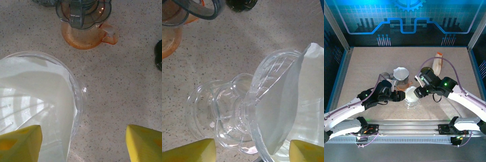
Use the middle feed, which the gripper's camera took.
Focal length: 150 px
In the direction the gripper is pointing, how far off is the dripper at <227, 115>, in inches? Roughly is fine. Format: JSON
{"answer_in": 6}
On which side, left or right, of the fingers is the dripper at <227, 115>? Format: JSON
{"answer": "left"}
